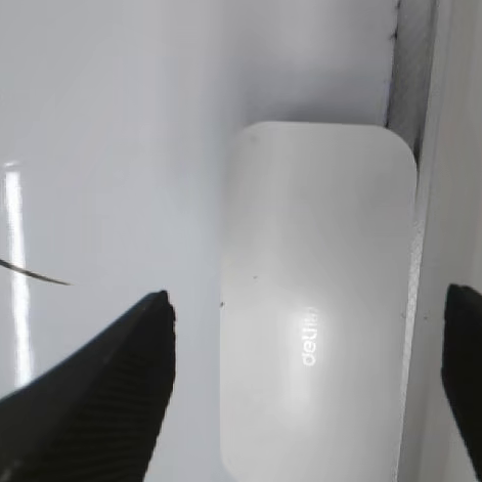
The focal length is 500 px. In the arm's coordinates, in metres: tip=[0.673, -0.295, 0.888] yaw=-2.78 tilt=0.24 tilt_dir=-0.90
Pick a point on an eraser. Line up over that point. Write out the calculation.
Eraser: at (314, 195)
Going straight down, the gripper lands at: (315, 257)
Error right in the image ≈ 0.000 m
Error up in the image ≈ 0.022 m
Image right, in the arm's axes = (cos(yaw), sin(yaw)) = (cos(-2.78), sin(-2.78)) = (-0.935, -0.354)
Image up, in the arm's axes = (-sin(yaw), cos(yaw)) = (0.354, -0.935)
Move = error right × image right + error up × image up = 0.000 × (-0.935, -0.354) + 0.022 × (0.354, -0.935) = (0.008, -0.021) m
Target = tip + move = (0.673, -0.295) + (0.008, -0.021) = (0.681, -0.316) m
Distance to move = √(0.008² + (-0.021)²) = 0.022 m
Lined up already (within 0.02 m)? 0.022 ≥ 0.02, so no
